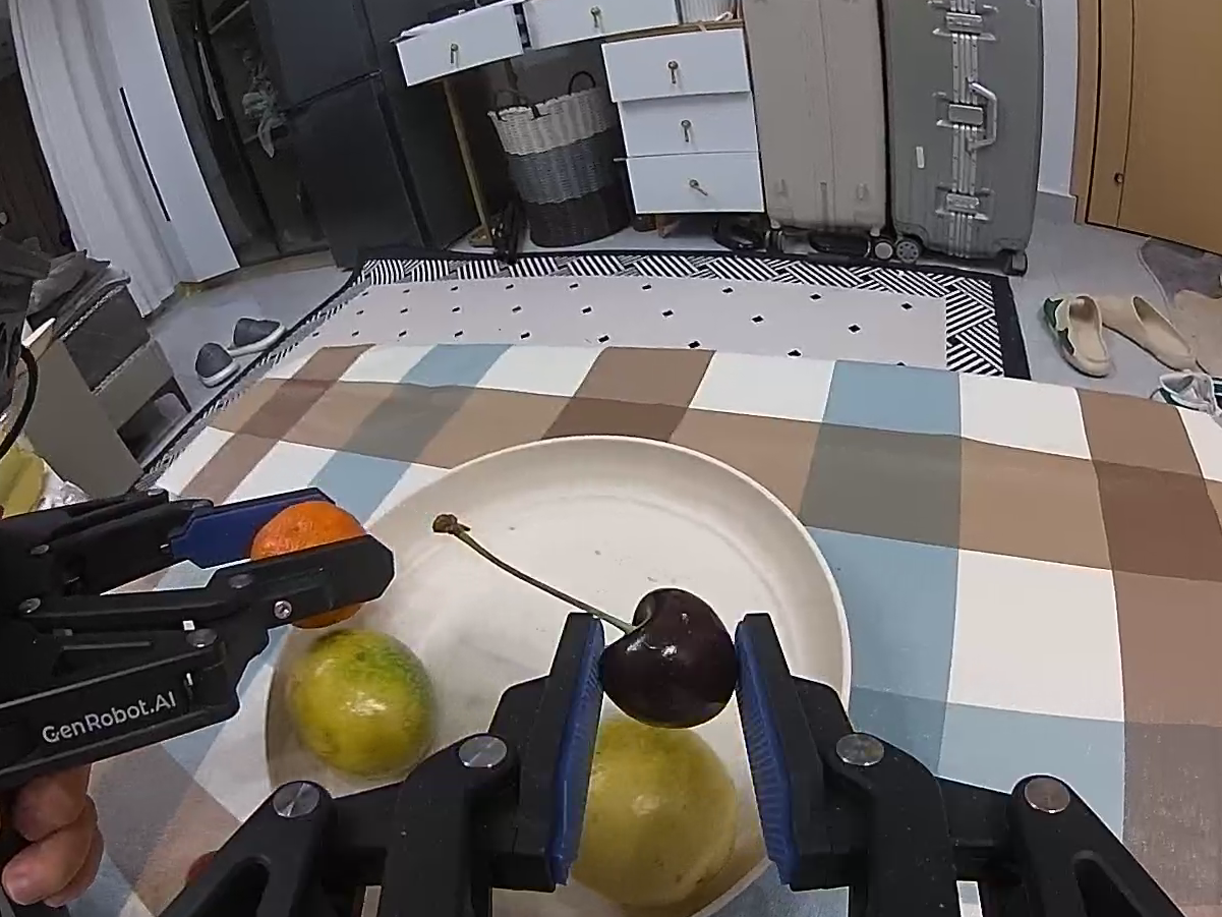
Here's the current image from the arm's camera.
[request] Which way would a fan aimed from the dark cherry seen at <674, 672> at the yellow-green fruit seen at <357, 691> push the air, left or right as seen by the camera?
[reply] left
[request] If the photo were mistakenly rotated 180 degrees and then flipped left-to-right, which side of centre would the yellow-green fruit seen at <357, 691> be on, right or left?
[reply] left
